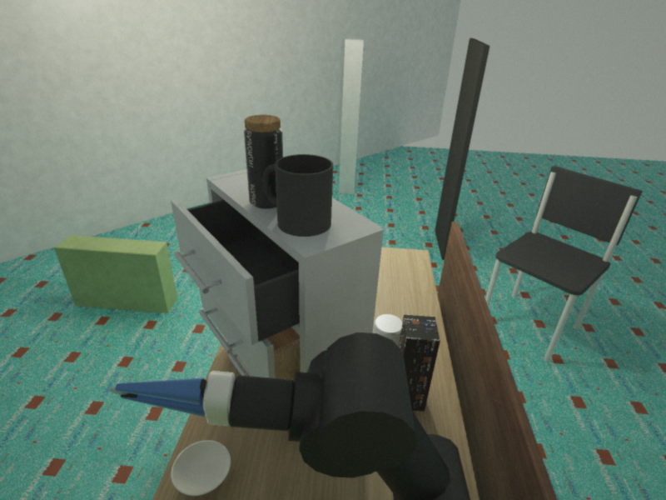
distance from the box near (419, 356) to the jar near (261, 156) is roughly 50.1 centimeters
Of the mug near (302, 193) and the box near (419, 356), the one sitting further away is the box.
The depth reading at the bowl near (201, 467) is 81.7 centimeters.
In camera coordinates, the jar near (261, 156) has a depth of 69.5 centimeters.
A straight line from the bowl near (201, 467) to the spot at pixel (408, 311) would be 68.6 centimeters long.
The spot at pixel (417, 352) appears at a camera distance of 85.6 centimeters.
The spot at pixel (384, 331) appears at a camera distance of 100.9 centimeters.
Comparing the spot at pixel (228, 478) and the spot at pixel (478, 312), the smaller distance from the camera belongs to the spot at pixel (228, 478).
